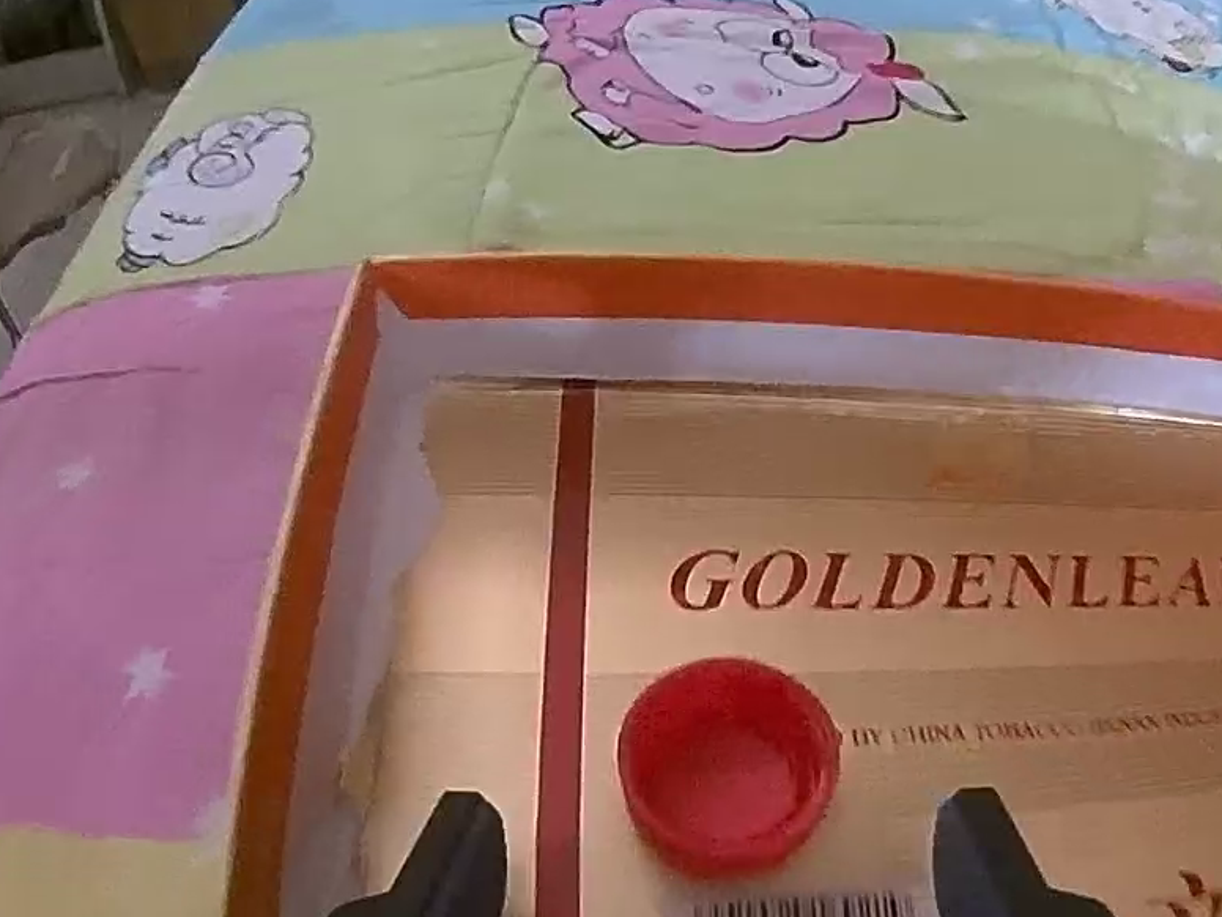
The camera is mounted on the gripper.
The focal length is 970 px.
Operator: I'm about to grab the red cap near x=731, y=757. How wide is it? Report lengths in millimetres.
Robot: roughly 31 mm
